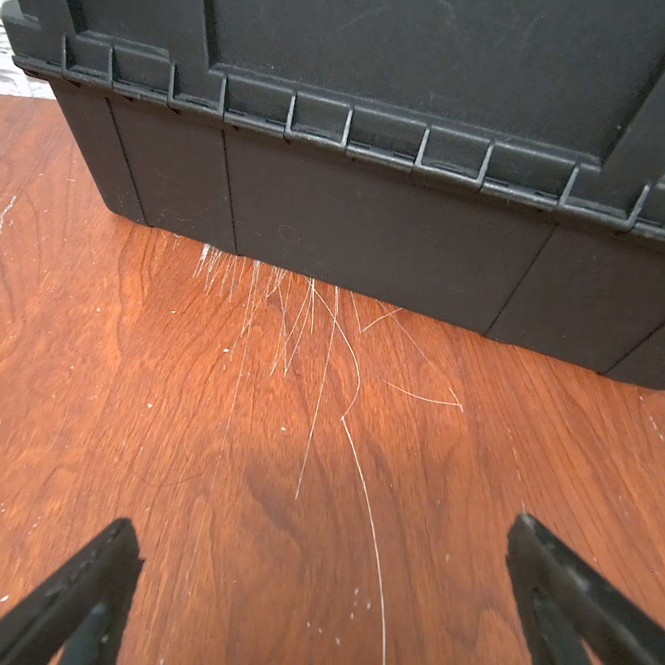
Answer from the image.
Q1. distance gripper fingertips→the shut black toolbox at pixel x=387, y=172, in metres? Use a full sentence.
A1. The distance separating the shut black toolbox at pixel x=387, y=172 from the fingertips is 0.137 metres.

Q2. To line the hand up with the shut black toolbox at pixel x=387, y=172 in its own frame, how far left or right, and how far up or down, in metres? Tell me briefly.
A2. It's 0.024 metres to the right and 0.071 metres up.

